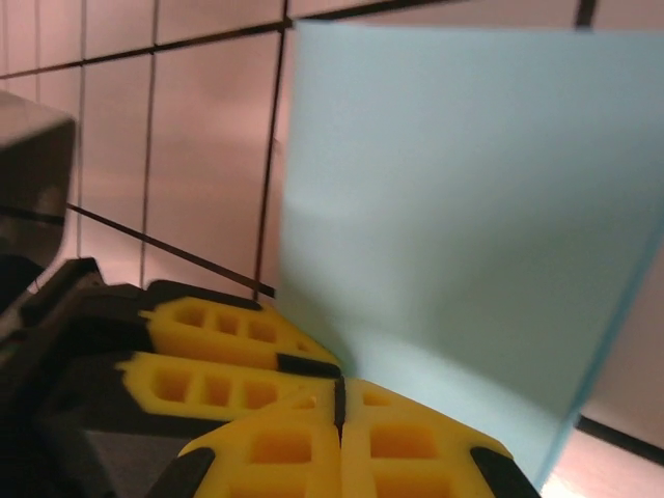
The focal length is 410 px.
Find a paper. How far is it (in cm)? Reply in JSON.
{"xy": [473, 197], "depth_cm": 10.8}
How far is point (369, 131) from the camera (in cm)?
12.8
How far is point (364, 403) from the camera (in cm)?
8.0
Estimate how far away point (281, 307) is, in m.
0.159
